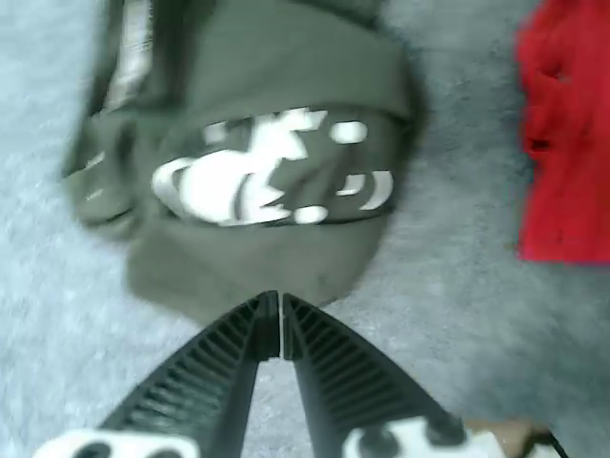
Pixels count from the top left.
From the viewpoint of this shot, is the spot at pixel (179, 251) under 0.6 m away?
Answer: Yes.
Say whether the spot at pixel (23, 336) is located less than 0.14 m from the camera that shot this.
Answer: No.
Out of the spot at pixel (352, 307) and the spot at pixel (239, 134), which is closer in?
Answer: The spot at pixel (239, 134).
